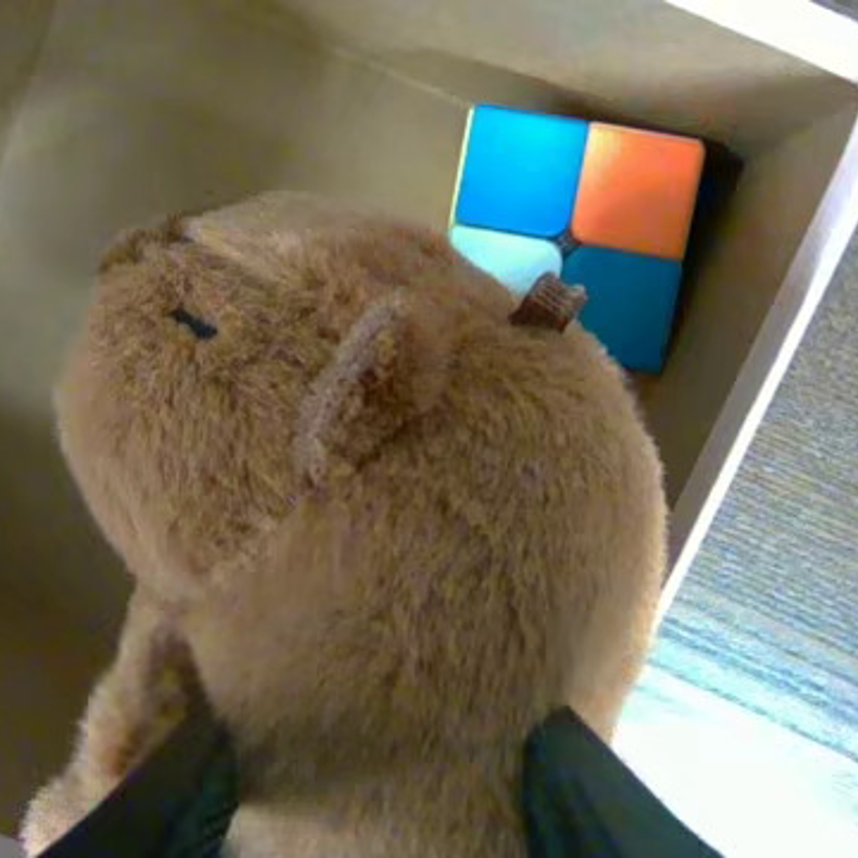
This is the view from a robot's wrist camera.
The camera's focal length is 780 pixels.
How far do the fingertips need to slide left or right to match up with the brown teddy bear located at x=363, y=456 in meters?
0.002 m left, approximately.
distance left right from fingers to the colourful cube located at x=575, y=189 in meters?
Maybe 0.039 m right.
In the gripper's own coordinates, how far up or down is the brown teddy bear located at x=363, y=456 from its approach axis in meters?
Approximately 0.033 m up.
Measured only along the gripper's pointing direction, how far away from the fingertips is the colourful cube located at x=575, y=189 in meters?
0.097 m in the pointing direction.
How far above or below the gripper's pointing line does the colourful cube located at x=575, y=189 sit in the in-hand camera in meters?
Nudge it 0.049 m up.
